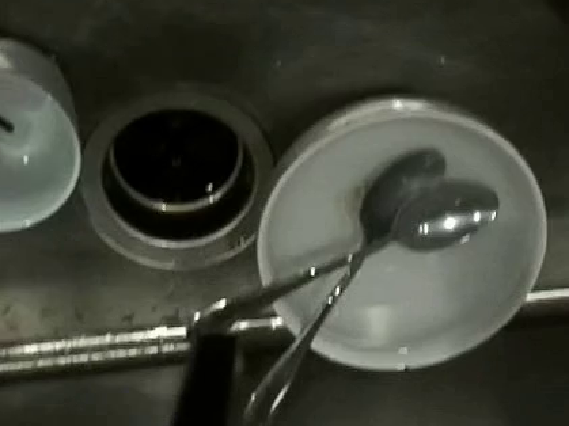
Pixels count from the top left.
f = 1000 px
Prompt: Please tell me the depth of the surface at (40, 395) as seen from the camera.
Response: The surface at (40, 395) sits about 64.9 cm away.

Prompt: Along the viewing direction, how far away is the white bowl located at (459, 303)?
Response: I'd say 60.6 cm.

Prompt: Estimate how far from the lens the surface at (454, 274) is.
Response: Roughly 60.7 cm.

Prompt: distance from camera to the surface at (456, 57)?
Response: Estimated at 57.1 cm.

Prompt: Is the surface at (190, 284) nearer to the camera than the surface at (234, 50), or the other way round?
Response: Should be the surface at (234, 50).

Prompt: How far is the surface at (496, 296) from where the picture was taken?
Response: The depth is 59.4 cm.

